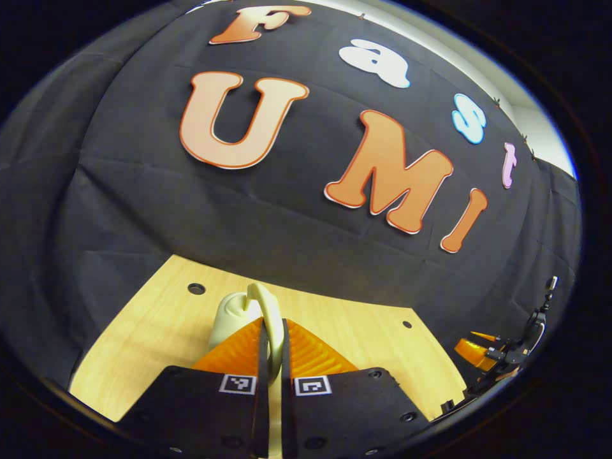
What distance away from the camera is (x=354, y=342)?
0.60 meters

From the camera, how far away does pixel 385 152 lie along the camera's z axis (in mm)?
508

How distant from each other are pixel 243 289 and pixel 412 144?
768 millimetres

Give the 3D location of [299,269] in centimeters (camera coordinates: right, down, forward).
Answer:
(-1.9, 16.0, 69.7)

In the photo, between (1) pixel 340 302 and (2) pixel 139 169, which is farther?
(1) pixel 340 302

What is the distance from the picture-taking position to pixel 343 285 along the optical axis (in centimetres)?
75.6

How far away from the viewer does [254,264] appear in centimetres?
68.2

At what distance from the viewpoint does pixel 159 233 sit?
0.59m

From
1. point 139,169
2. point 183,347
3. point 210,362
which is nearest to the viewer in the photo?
point 210,362

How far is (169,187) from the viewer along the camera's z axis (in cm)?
52.3

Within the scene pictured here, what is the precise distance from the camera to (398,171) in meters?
0.54

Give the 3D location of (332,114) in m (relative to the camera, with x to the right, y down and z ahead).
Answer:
(0.083, -0.347, 0.464)

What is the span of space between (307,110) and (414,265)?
72.8 cm

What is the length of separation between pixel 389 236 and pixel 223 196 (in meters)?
0.55

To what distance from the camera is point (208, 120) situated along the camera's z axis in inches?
17.13

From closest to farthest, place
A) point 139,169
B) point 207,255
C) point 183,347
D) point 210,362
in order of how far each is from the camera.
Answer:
point 210,362, point 183,347, point 139,169, point 207,255

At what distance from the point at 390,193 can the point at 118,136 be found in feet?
2.96

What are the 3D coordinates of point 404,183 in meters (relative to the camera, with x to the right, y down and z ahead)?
(0.301, -0.156, 0.552)

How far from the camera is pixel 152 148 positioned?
445 millimetres

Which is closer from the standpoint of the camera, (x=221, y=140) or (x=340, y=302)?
(x=221, y=140)

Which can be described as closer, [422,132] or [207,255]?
[422,132]

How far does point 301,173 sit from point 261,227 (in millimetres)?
223

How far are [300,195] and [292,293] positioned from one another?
0.43 meters
